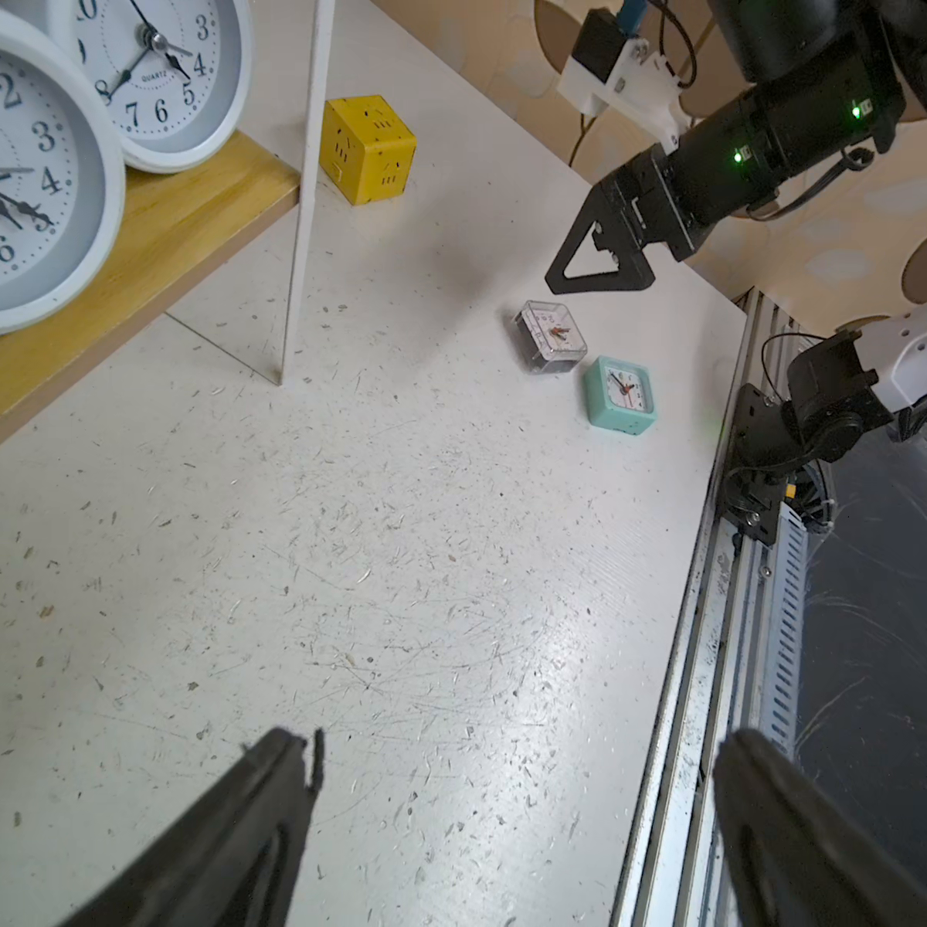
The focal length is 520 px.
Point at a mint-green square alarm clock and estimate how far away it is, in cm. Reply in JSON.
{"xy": [618, 384], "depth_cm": 49.3}
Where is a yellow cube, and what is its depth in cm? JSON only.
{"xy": [365, 137], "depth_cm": 44.1}
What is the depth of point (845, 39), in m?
0.258
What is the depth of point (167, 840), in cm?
6.7
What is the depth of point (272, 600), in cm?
31.0
